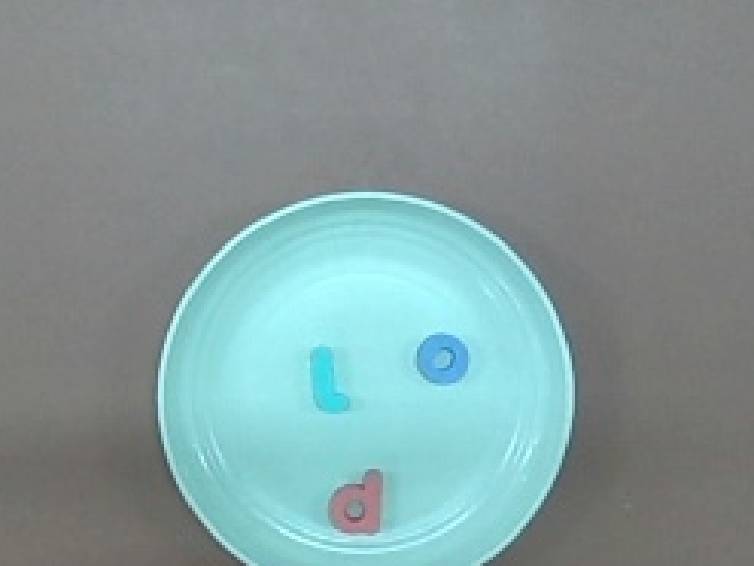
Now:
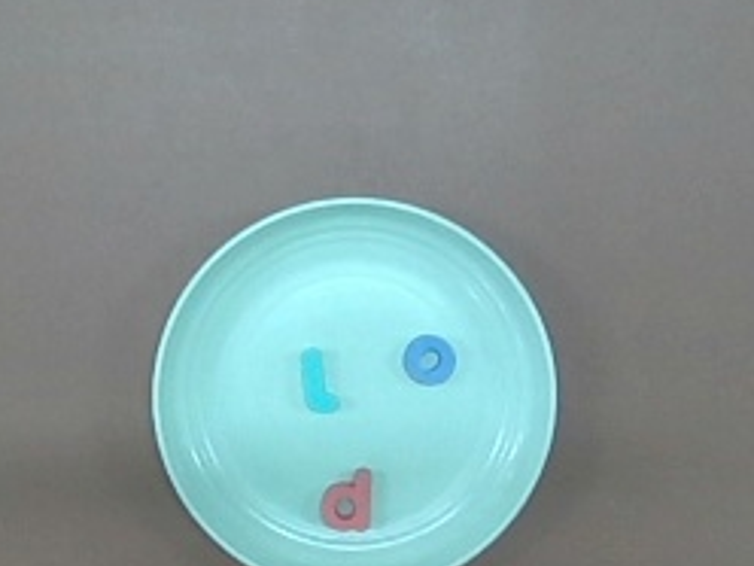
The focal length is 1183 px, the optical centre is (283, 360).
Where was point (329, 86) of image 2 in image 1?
[342, 76]
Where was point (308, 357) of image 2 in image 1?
[318, 355]
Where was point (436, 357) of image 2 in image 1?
[449, 356]
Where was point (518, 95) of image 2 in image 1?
[536, 87]
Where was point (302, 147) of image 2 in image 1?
[313, 139]
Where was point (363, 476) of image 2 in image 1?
[373, 477]
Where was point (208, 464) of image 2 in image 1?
[214, 465]
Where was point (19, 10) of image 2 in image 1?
out of view
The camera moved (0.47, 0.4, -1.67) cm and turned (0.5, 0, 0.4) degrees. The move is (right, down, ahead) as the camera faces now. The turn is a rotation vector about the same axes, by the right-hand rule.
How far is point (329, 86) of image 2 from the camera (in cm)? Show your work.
In image 1: (342, 76)
Lens distortion: small
With the camera's turn undone = (342, 76) rotated by (-0.5, 0, -0.4) degrees = (340, 86)
Shift in x = 340 - 329 = 11 px
Pixels from centre = 340 - 283 = 57 px
Depth = (focal length · move right - pixels from centre · move ahead) / shift = (1183 · 0.47 - 57 · (-1.67)) / 11 = (556.01 - (-95.19)) / 11 = 651.2 / 11 = 59.2 cm
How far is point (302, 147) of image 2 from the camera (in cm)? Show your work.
In image 1: (313, 139)
Lens distortion: small
With the camera's turn undone = (313, 139) rotated by (-0.5, 0, -0.4) degrees = (311, 149)
Shift in x = 311 - 302 = 9 px, too small to triangulate
Depth ≈ 58.8 cm
